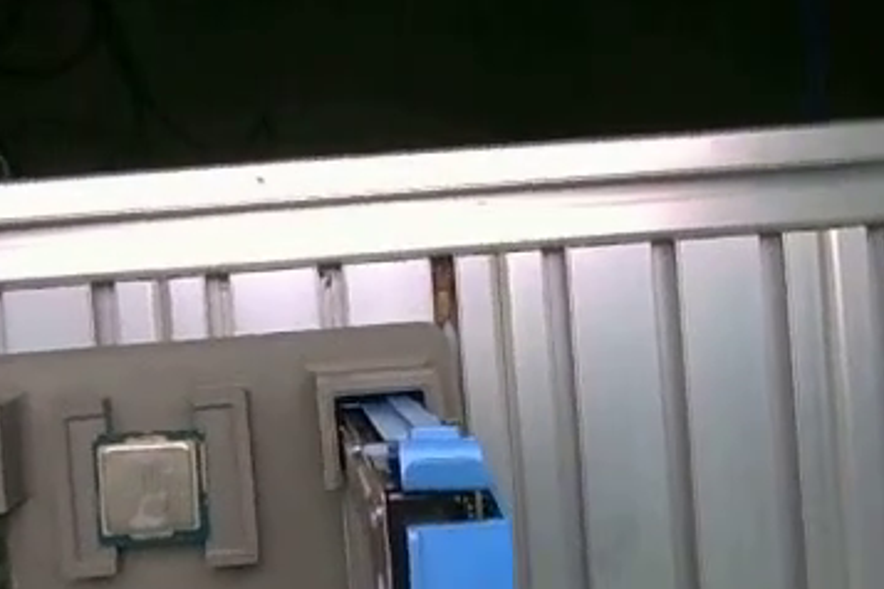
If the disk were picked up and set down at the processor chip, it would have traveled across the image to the left.
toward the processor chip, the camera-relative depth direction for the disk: farther
